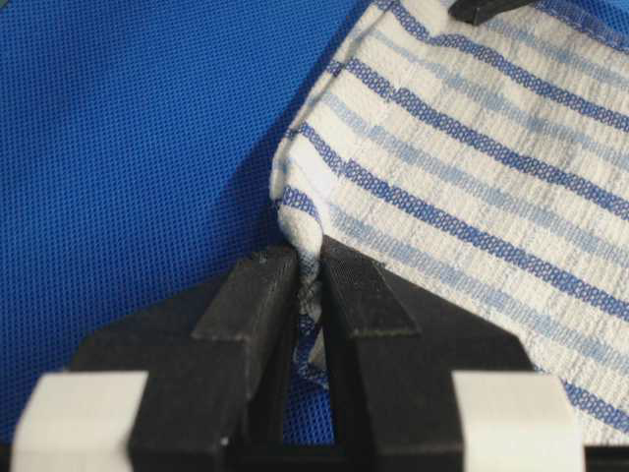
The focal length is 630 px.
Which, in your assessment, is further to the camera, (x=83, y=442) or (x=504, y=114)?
(x=504, y=114)

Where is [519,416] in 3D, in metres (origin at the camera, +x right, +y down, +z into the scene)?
(0.025, 0.021, 0.072)

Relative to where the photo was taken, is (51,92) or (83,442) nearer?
(83,442)

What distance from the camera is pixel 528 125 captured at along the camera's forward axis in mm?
177

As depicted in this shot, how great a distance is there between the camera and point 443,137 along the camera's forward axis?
17.6 centimetres

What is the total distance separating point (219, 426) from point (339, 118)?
4.49 inches

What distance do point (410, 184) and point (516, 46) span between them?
2.23 inches

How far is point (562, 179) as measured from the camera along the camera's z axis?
17.1 cm

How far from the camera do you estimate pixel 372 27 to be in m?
0.183

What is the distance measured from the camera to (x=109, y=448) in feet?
0.228

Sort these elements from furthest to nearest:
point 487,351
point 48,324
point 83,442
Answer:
1. point 48,324
2. point 487,351
3. point 83,442

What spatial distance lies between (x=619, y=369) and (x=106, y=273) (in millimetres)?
130

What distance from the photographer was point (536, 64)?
0.604 feet

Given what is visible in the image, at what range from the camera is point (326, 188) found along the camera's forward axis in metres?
0.167

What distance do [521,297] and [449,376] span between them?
83 mm

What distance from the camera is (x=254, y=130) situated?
172 millimetres

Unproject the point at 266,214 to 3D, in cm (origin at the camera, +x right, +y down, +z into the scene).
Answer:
(-1.0, -0.5, 16.4)

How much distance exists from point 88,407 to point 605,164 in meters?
0.152

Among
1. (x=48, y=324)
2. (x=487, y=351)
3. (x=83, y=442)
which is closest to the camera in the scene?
(x=83, y=442)

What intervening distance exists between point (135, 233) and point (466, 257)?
86 mm

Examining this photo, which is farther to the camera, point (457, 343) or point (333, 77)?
point (333, 77)

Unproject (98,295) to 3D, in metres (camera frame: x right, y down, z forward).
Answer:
(-0.051, 0.016, 0.156)

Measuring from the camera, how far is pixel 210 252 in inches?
6.29
